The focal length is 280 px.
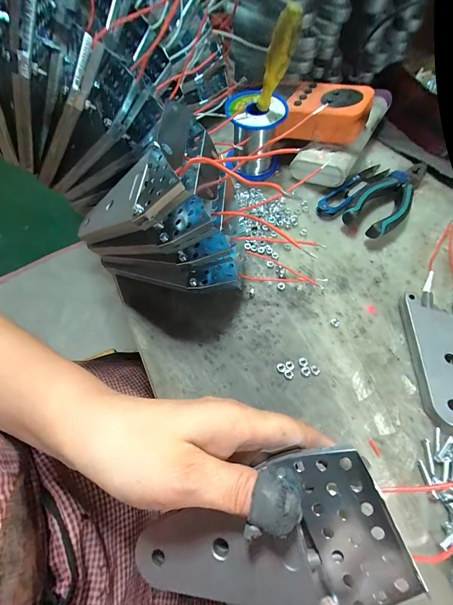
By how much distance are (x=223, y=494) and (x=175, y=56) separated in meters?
0.395

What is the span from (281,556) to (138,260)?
0.214 meters

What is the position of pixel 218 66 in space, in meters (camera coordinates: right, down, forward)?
(-0.010, -0.299, 0.353)

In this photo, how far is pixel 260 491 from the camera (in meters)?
0.128

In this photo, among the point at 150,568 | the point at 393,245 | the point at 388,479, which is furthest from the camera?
the point at 393,245

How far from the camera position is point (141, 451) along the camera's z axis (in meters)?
0.127

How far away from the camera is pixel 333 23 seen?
322mm

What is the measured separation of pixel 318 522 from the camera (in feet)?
0.515

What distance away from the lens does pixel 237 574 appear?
0.137 meters

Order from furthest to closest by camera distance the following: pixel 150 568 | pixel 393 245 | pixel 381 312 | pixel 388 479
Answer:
pixel 393 245
pixel 381 312
pixel 388 479
pixel 150 568

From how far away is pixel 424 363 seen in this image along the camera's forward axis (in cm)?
21.8

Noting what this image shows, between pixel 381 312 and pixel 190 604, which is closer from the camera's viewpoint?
pixel 381 312

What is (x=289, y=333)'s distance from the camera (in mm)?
242

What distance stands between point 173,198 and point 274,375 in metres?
0.153

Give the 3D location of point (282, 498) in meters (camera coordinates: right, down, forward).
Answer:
(0.025, 0.089, 0.126)

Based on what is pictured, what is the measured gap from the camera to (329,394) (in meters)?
0.220

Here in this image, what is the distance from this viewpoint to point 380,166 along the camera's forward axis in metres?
0.342

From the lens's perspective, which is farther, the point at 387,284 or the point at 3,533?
the point at 387,284

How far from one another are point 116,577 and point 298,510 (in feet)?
0.762

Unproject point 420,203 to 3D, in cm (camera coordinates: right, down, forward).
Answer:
(22.1, -11.3, 31.7)

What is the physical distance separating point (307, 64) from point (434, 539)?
0.465 metres

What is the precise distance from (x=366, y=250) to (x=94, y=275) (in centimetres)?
103.9

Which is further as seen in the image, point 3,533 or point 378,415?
point 378,415
